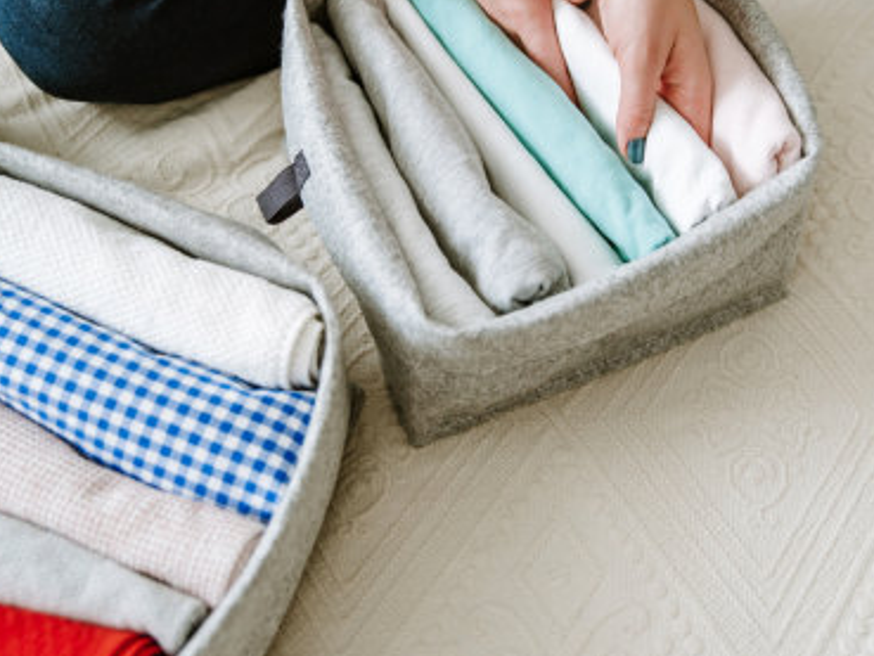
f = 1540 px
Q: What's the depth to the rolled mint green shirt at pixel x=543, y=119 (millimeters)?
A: Looks like 921 millimeters.
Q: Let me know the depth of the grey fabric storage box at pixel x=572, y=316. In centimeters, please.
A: 83 centimeters, roughly.
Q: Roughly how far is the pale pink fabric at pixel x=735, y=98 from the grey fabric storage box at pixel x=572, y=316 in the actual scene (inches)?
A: ~7 inches
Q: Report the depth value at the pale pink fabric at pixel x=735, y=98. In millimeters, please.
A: It's roughly 917 millimeters from the lens.
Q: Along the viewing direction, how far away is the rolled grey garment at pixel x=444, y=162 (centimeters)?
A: Maybe 90 centimeters.
